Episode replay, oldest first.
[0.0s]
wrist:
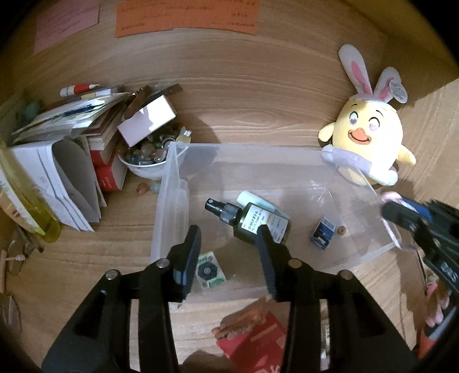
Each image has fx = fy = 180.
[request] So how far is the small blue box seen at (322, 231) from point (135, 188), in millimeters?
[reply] 271 millimeters
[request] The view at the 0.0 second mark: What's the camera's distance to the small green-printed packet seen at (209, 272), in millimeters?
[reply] 154 millimeters
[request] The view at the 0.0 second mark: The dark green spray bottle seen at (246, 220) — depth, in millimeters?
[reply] 167 millimeters
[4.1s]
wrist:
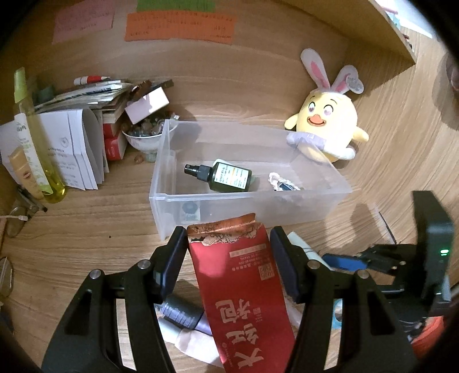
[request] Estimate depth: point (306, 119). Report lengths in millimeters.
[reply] 352 millimeters
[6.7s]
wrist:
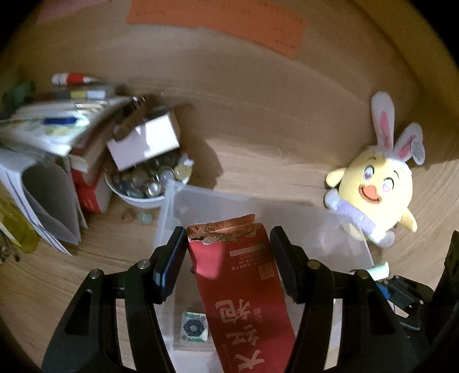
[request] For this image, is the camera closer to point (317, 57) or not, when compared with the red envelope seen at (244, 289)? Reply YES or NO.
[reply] NO
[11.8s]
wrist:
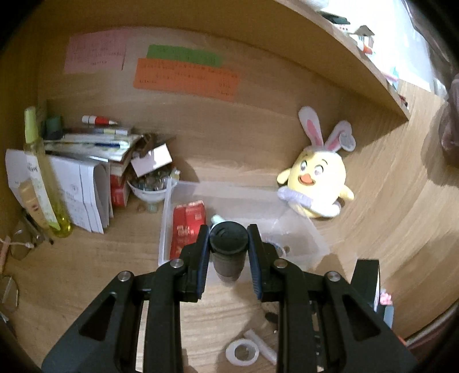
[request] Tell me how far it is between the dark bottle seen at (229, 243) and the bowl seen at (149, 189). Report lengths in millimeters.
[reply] 233 millimeters
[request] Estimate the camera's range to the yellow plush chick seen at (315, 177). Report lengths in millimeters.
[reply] 370 millimeters
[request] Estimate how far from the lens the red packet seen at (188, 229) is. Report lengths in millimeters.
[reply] 267 millimeters
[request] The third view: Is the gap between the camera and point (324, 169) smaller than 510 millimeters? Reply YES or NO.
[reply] YES
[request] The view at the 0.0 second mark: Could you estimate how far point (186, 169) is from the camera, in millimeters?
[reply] 215 millimeters
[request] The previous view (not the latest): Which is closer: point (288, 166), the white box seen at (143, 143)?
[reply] the white box seen at (143, 143)
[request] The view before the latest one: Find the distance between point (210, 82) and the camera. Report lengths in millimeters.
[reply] 186 millimeters
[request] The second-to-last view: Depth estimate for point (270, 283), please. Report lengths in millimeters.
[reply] 95 millimeters
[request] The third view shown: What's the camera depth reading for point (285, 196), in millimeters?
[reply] 323 millimeters
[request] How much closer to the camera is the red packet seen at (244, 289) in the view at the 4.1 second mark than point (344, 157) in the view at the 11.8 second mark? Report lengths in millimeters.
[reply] 313 millimeters
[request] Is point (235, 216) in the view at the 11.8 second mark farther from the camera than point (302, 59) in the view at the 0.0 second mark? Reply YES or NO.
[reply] YES
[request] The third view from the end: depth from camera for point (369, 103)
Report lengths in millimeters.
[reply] 289 millimeters
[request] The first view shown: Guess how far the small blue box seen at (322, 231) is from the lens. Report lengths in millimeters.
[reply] 203 millimeters
